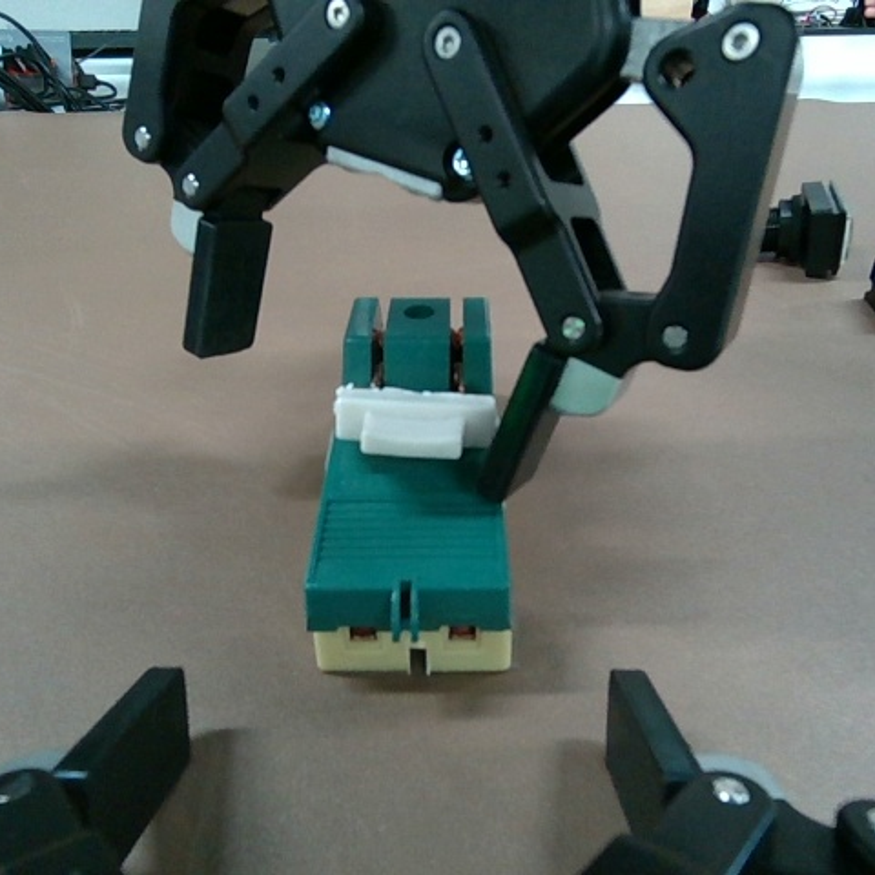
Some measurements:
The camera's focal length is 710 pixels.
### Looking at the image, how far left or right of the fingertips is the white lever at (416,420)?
0.004 meters to the right

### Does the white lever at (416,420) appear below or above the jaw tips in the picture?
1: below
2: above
2

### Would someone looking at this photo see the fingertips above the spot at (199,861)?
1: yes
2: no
1

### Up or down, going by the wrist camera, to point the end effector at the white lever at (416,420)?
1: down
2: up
2

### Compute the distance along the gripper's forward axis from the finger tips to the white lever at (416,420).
0.006 meters

